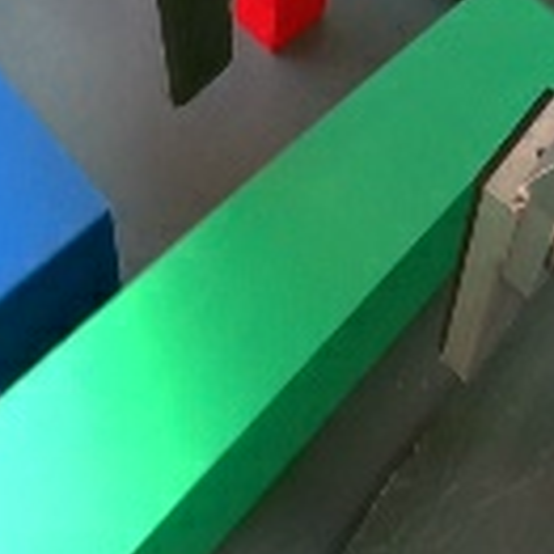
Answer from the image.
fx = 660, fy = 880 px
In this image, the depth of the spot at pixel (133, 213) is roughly 21 centimeters.
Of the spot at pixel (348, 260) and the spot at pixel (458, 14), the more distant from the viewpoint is the spot at pixel (458, 14).
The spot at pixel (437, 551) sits 14 centimeters from the camera.
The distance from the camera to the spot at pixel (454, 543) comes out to 14 centimeters.
